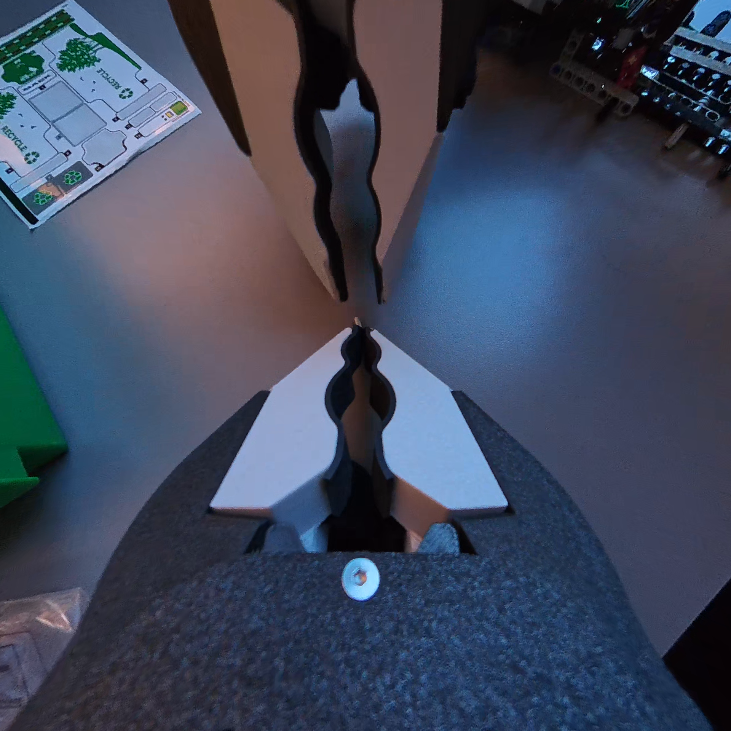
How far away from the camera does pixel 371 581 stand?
52 millimetres

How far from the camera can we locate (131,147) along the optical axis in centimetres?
18.2

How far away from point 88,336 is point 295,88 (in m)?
0.15

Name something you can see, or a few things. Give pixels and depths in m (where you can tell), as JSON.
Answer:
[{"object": "sticker sheet", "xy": [79, 110], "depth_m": 0.190}, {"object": "grey table", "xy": [534, 316], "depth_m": 0.155}, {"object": "dark Lego assembly", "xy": [652, 79], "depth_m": 0.176}, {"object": "clear plastic bag", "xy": [35, 632]}, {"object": "green box", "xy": [23, 415], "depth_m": 0.128}]

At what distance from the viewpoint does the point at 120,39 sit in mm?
204

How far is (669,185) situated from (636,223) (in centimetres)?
3.4

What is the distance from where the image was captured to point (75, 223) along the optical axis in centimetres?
17.0

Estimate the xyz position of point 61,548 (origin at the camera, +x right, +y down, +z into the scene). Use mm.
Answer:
(-130, 78, 131)

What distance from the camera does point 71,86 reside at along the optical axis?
195 millimetres

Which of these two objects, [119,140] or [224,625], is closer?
[224,625]

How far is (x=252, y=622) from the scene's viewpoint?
1.76 inches

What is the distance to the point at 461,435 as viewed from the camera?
0.267 feet

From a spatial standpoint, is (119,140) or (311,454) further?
(119,140)

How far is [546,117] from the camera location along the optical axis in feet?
0.61

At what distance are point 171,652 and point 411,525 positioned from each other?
48 mm

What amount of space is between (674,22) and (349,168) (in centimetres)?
16.9

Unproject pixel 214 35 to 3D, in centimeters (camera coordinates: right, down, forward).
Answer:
(-4.6, -10.0, 9.3)

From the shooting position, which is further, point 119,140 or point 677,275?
point 119,140
